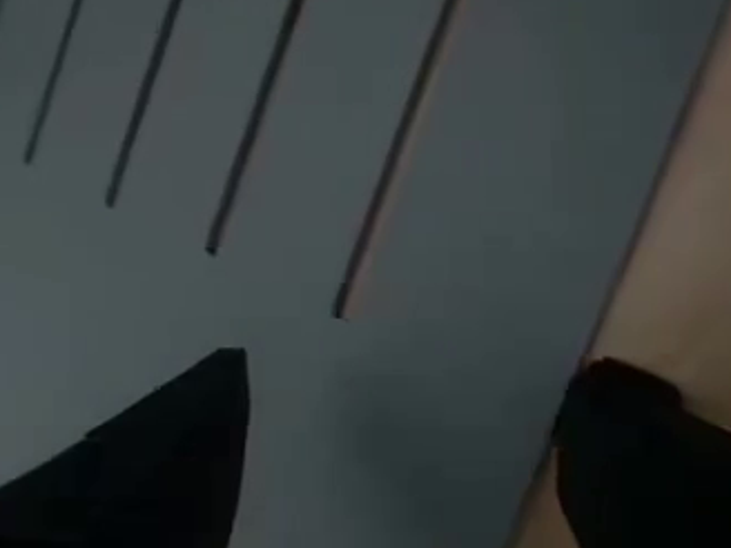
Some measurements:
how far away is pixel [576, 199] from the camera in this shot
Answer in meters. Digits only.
0.108
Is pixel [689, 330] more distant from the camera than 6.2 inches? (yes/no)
no
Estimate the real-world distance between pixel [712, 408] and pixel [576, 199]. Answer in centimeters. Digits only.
3.4
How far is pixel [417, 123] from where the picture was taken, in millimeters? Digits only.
120
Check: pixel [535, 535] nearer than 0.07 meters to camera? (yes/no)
no
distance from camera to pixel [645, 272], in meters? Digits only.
0.103
